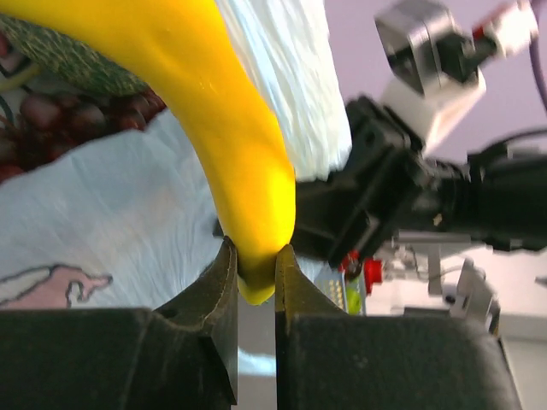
[request] The point at column 499, row 29 vs the point at column 413, row 99: is the first one farther from the camera? Answer yes or no.
[reply] No.
[request] Which lies at a shorter distance from the camera: the point at column 182, row 172 or the point at column 502, row 32?
[reply] Closer: the point at column 502, row 32
[request] Of the point at column 210, row 364 and the point at column 216, row 42, which is a longer way from the camera?
[reply] That would be the point at column 216, row 42.
[request] Now find how far the point at column 216, row 42 is from the point at column 499, row 29. No need to be exact.
[reply] I get 14 cm.
[request] What depth does the camera see the point at column 143, row 48 at? No need to be exact.
[reply] The point at column 143, row 48 sits about 9 cm away.
